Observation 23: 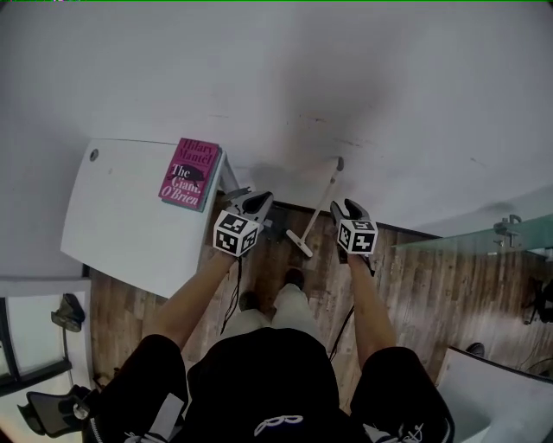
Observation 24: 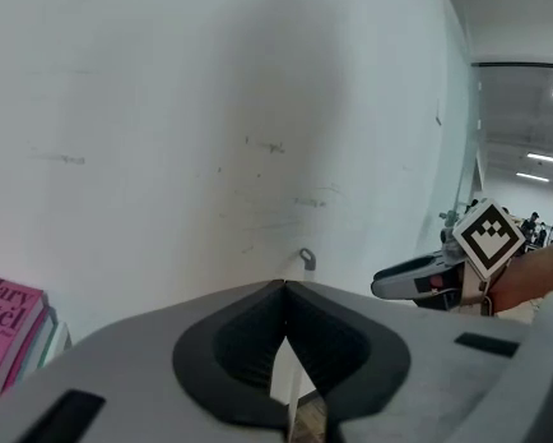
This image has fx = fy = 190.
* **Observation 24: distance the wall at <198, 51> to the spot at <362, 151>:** 0.38 m
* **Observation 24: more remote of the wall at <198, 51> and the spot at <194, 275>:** the spot at <194, 275>
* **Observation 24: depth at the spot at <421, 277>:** 0.20 m
